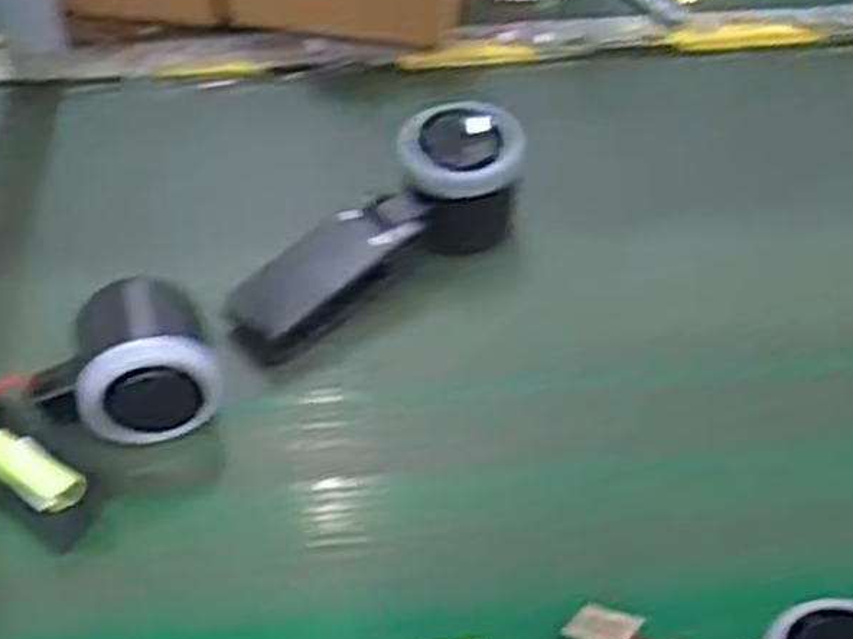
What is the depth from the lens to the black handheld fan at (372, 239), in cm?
56.4
